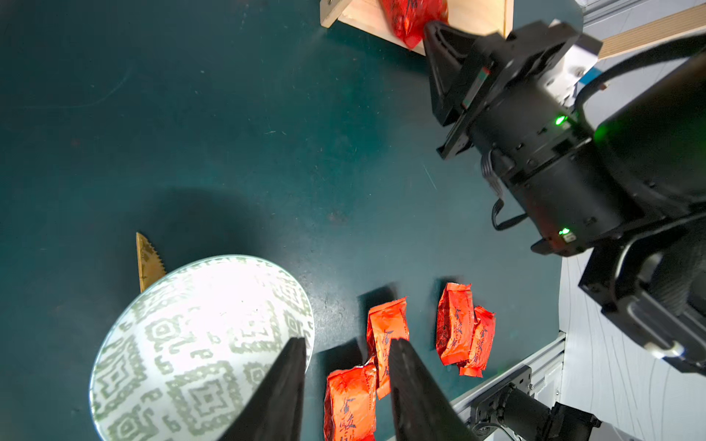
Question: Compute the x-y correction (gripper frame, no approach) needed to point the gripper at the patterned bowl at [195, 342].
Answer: 11.0 centimeters left, 6.9 centimeters down

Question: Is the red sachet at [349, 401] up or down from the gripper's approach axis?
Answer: Down

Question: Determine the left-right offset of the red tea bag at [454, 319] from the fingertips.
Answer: 13.9 centimeters right

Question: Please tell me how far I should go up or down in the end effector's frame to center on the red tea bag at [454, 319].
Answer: 17.5 centimeters down

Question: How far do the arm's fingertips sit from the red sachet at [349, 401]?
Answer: Around 18.4 centimeters

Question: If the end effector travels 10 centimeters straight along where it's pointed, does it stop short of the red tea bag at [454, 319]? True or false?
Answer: True

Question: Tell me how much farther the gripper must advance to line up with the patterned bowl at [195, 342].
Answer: Around 5.7 centimeters

